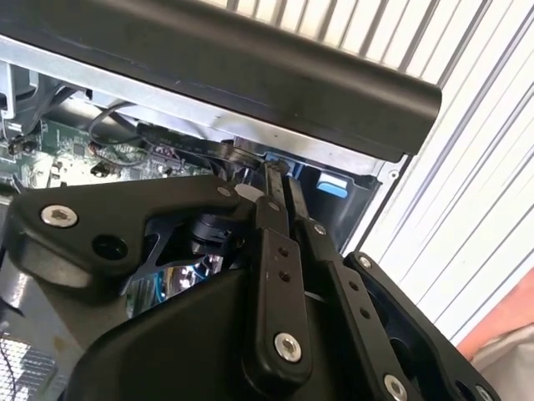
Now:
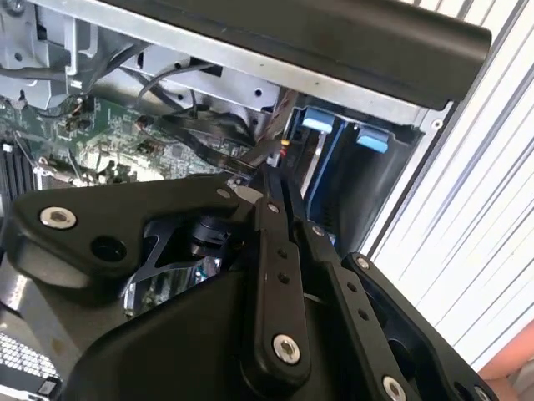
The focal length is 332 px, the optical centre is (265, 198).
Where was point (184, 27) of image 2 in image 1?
[135, 77]
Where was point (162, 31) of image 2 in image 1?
[110, 81]
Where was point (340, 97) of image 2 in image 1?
[298, 149]
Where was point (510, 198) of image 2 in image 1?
[460, 213]
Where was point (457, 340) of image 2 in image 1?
hidden
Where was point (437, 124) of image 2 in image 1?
[394, 175]
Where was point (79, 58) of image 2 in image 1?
[17, 101]
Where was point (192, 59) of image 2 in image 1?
hidden
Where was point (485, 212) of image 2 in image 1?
[438, 226]
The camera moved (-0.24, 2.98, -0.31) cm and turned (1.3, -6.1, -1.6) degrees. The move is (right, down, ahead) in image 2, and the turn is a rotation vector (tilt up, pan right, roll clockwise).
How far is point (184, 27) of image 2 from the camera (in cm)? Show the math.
Match in image 1: (135, 77)
Lens distortion: small
Without the rotation = (135, 77) rotated by (-1.3, 6.1, 1.6) degrees = (178, 86)
Parallax in y = 86 − 27 = 59 px
Pixels from centre = 86 − 198 = -112 px
Depth = (focal length × move down − pixels from centre × move ahead) ÷ parallax = (332 × 2.98 − (-112) × (-0.31)) ÷ 59 = (989.36 − 34.72) ÷ 59 = 954.64 ÷ 59 = 16.2 cm
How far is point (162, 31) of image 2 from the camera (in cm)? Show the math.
Match in image 1: (110, 81)
Lens distortion: small
Without the rotation = (110, 81) rotated by (-1.3, 6.1, 1.6) degrees = (155, 90)
Parallax in y = 90 − 31 = 59 px
Pixels from centre = 90 − 198 = -108 px
Depth = (focal length × move down − pixels from centre × move ahead) ÷ parallax = (332 × 2.98 − (-108) × (-0.31)) ÷ 59 = (989.36 − 33.48) ÷ 59 = 955.88 ÷ 59 = 16.2 cm
